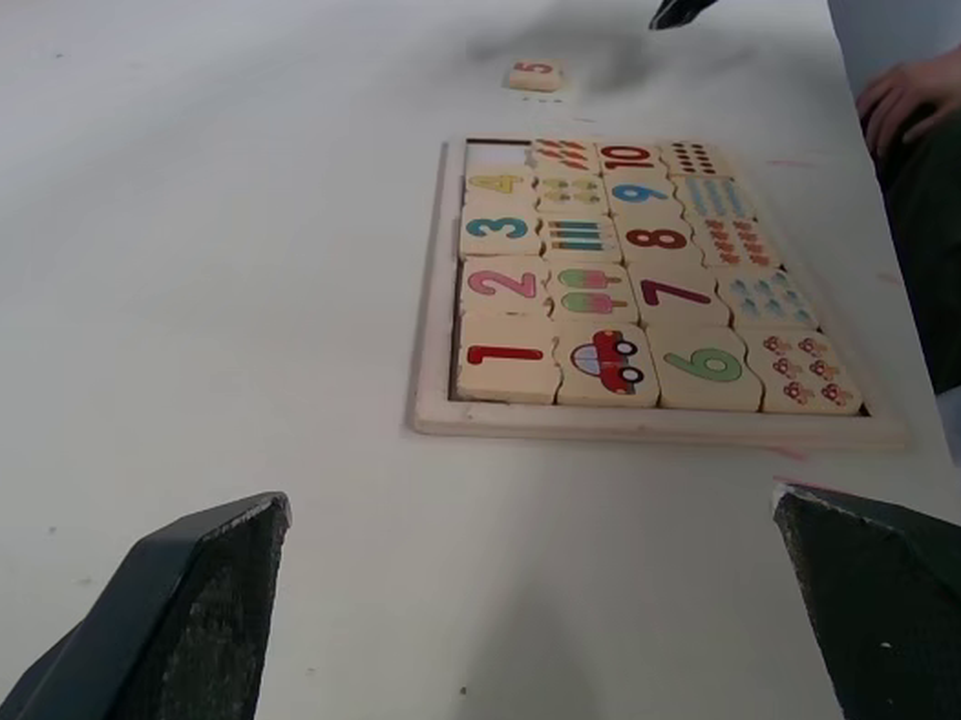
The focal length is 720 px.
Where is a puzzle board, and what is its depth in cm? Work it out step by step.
Pixel: (618, 293)
Opposite edges: (429, 283), (823, 296)
Size in the image = sqrt((823 - 429)^2 + (296 - 283)^2) = 394 px
Real size ≈ 13.1 cm
Depth = focal length * real size / size in the image = 720 * 13.1 / 394 = 23.9 cm
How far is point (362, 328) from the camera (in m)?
0.217
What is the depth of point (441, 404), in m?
0.191
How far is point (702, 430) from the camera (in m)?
0.186
